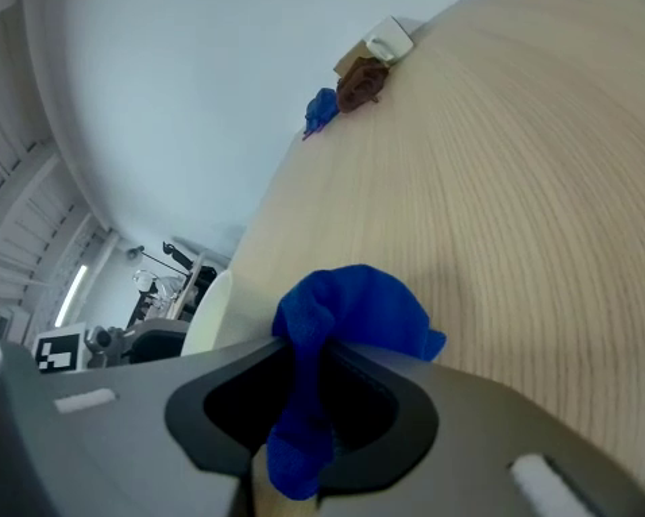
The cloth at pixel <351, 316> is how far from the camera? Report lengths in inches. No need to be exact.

4 inches

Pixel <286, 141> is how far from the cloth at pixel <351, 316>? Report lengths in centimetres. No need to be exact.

97 centimetres

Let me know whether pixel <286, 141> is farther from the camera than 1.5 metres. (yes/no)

no

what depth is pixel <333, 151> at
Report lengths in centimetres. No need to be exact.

36 centimetres

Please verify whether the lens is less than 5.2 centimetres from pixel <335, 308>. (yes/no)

no

